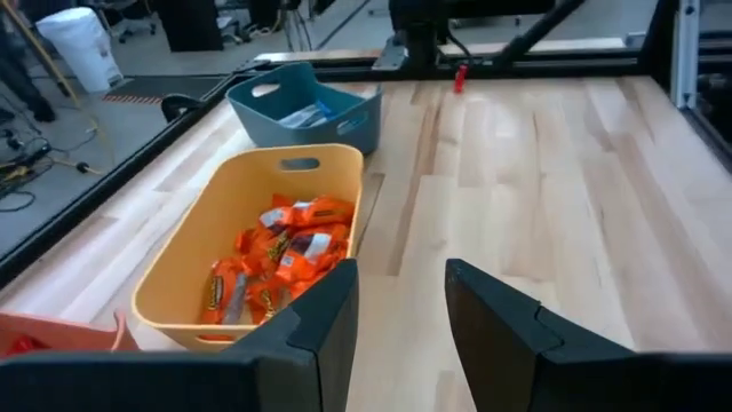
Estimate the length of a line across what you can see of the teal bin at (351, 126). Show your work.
Real size: about 19.6 cm
Edge pixels: (229, 101), (380, 111)
Size in the image = sqrt((380 - 229)^2 + (111 - 101)^2) = 151 px
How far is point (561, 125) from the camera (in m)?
0.492
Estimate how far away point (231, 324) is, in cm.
30.1
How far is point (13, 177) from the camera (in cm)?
232.4
